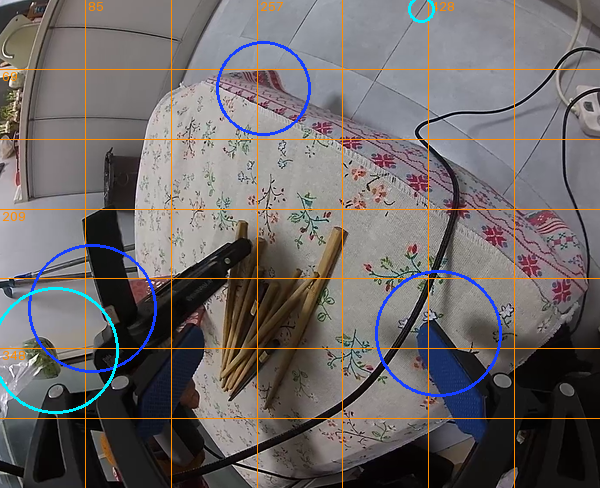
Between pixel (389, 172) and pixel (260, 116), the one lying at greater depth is pixel (260, 116).
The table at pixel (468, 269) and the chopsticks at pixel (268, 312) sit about 182 millimeters from each other.
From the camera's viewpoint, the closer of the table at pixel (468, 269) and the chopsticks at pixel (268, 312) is the table.
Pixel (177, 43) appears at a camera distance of 834 millimeters.
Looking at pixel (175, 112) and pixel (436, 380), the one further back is pixel (175, 112).
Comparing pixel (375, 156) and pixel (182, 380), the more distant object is pixel (375, 156).
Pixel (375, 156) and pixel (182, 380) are 169 millimeters apart.
